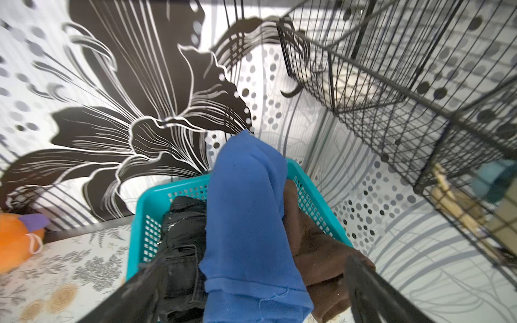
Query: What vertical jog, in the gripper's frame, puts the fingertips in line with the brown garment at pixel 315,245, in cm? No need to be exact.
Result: Down by 16 cm
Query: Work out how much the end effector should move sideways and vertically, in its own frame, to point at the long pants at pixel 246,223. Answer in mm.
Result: Left by 11 mm, then down by 64 mm
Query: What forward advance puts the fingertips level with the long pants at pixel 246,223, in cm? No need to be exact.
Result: Roughly 9 cm
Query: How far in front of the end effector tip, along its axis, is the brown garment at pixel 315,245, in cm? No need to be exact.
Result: Roughly 14 cm
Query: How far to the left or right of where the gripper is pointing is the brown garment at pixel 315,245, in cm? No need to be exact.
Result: Right by 10 cm
